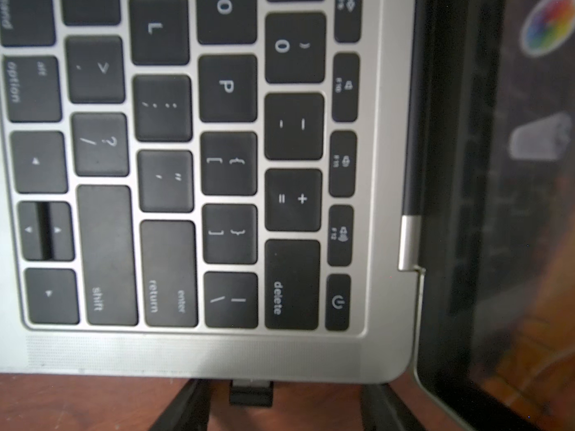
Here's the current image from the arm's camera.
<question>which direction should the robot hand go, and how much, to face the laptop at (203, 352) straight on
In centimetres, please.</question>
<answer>left 2.5 cm; up 2.3 cm</answer>
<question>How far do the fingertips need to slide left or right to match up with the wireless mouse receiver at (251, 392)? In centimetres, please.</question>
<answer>left 1.2 cm</answer>
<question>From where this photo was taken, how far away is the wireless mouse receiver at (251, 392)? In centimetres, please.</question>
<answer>8.8 cm</answer>
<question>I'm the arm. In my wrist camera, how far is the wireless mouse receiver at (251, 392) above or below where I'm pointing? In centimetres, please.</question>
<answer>up 0.7 cm</answer>
